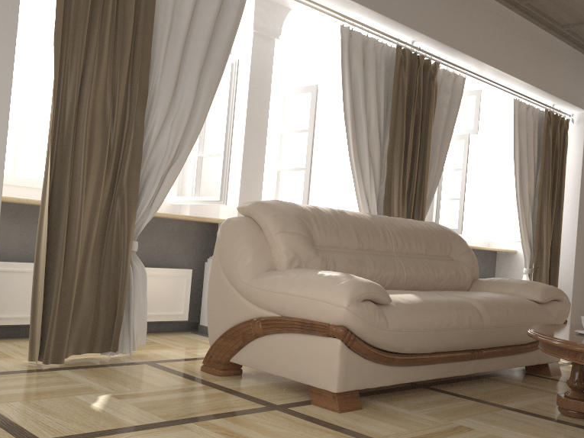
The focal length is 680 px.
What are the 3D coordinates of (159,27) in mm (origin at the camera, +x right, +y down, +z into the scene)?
(-716, -1036, 3689)

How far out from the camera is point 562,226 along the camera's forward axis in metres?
7.08

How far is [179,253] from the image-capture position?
15.4 ft

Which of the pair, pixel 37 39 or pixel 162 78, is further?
pixel 37 39

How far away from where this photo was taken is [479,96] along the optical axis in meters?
6.19

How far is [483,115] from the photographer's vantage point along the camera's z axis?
7510mm

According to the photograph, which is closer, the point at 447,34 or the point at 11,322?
the point at 11,322

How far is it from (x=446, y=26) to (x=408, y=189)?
130cm

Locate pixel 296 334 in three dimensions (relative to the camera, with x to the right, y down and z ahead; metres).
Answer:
(0.02, 0.51, 2.95)

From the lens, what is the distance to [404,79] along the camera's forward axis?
5012 mm

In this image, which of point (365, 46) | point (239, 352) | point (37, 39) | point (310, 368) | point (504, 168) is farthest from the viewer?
point (504, 168)

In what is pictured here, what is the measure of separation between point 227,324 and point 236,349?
0.48 feet

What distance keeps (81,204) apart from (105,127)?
1.37ft

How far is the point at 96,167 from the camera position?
3.39 m

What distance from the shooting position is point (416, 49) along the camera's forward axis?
16.9 ft

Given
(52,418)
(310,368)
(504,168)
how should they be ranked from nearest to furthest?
(52,418) → (310,368) → (504,168)

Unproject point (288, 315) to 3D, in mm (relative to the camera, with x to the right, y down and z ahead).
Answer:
(-13, 428, 2993)

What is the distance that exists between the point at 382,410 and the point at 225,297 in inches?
37.8

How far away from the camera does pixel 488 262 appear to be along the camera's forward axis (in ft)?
24.5

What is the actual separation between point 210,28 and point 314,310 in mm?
1879

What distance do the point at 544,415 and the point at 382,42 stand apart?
10.7 ft

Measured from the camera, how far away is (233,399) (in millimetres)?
2851

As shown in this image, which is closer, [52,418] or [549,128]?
[52,418]
